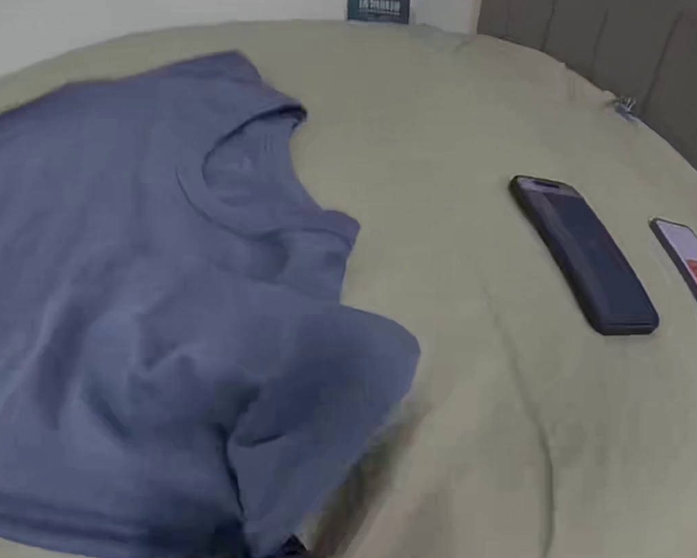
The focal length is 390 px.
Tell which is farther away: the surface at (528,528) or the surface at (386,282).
The surface at (386,282).
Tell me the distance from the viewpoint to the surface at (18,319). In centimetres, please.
Approximately 15.8cm.
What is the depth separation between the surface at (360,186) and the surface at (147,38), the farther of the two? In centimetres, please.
Approximately 45.4cm.
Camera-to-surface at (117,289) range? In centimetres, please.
Approximately 17.7cm.
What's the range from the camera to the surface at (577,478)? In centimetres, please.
Approximately 14.8cm.
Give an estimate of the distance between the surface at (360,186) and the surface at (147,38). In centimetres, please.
Approximately 81.2cm.
